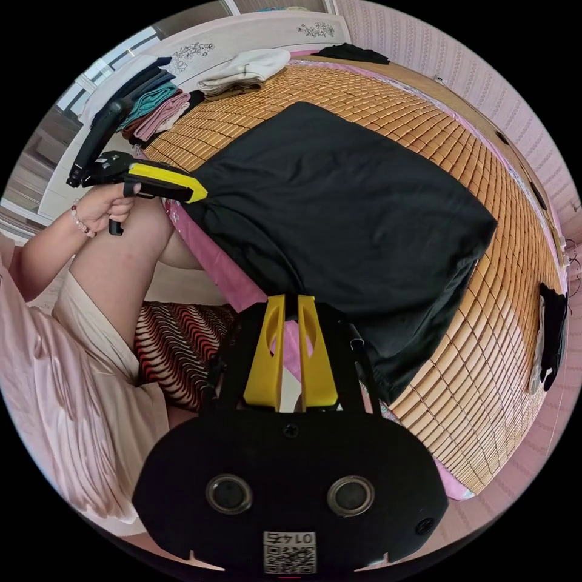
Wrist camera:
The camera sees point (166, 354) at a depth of 27.6 centimetres.
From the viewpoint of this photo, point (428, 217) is 18.8 centimetres away.
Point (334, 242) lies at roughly 21.1 centimetres from the camera.
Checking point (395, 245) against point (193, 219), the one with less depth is point (395, 245).
